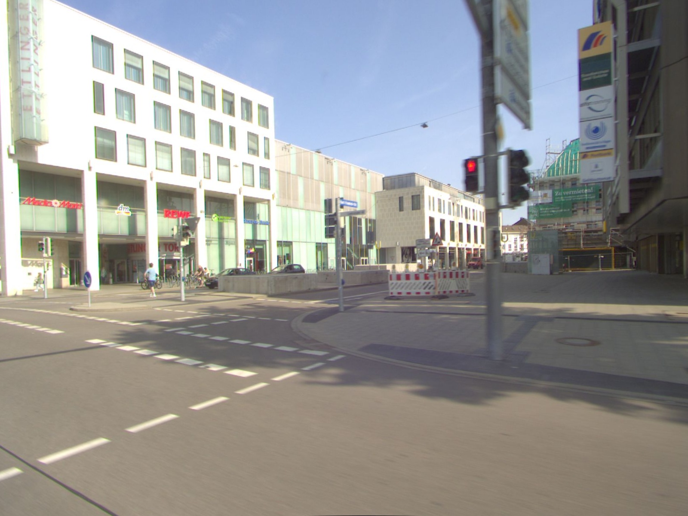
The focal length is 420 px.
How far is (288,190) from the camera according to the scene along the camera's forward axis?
58.7m

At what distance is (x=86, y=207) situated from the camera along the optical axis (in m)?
34.6

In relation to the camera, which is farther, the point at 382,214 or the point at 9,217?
the point at 382,214

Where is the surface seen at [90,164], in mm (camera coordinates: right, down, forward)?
(-20243, -7142, 34772)

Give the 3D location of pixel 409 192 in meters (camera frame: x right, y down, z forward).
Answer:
(11.49, -11.00, 73.75)

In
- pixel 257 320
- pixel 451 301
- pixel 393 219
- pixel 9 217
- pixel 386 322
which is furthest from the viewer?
pixel 393 219

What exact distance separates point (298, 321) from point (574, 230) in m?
53.3

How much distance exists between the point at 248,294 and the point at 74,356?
1270cm

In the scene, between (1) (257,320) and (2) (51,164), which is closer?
(1) (257,320)

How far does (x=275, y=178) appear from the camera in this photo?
51867mm

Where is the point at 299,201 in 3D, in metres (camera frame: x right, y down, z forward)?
(-6.29, -7.72, 60.42)

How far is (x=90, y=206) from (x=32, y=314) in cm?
2334

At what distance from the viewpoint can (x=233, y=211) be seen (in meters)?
50.7

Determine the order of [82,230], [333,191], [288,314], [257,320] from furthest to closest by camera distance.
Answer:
[333,191], [82,230], [288,314], [257,320]

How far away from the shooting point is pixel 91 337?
9698mm

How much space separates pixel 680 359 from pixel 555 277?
99.3 ft

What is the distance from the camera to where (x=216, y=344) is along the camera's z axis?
876 cm

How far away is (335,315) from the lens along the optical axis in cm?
1287

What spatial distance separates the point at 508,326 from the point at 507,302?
16.0ft

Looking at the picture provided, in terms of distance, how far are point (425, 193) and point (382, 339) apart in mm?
65922

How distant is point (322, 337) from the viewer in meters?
9.28

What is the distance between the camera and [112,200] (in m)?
39.4
